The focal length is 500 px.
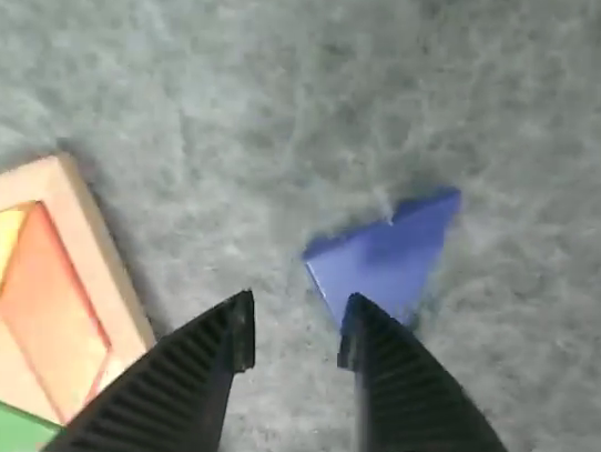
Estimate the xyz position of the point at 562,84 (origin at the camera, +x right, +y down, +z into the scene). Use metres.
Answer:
(0.066, -0.036, 0.131)

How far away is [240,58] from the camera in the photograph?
132 millimetres

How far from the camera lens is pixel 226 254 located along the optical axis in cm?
15.0

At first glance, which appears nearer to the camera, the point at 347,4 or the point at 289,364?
the point at 347,4

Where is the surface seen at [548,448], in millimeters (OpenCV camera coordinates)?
(79, 71, 166)

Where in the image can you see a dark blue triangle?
(384, 257)

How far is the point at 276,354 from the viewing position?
0.525ft

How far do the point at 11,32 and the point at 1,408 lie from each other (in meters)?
0.113

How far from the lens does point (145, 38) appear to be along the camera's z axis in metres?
0.131

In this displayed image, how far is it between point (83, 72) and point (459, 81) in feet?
0.327

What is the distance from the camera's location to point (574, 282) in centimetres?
14.7

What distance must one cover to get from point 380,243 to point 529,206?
4.1 cm

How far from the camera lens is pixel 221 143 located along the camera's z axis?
139mm

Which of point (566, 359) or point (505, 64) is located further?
point (566, 359)

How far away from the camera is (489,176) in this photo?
0.139 metres

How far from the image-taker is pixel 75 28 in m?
0.131
